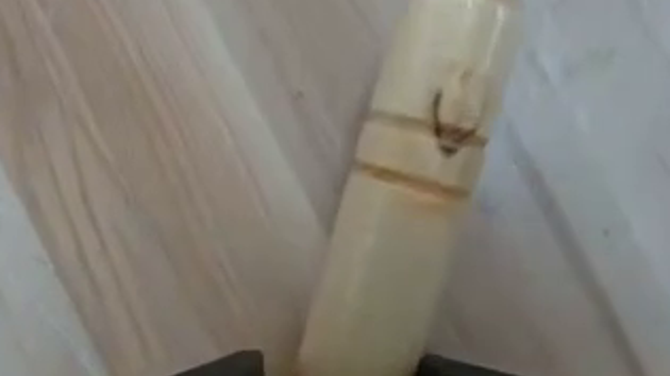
### Which of the spot at (245, 166) and the wooden-handled trowel at (379, 283) is at the greater distance from the camera?
The spot at (245, 166)

### what is distance of the spot at (32, 211) to the camera
About 0.114 metres

### Please estimate how far the wooden-handled trowel at (379, 283) lies from the spot at (11, 149).
About 0.067 metres

### does the camera sit more than 0.06 metres from the spot at (11, 149)
Yes

### what's the real distance the spot at (513, 353) to the spot at (245, 166)
About 0.053 metres

### distance from camera to the spot at (664, 137)?
About 0.115 metres

### What's the camera depth reading for the spot at (20, 315)?
About 0.112 metres

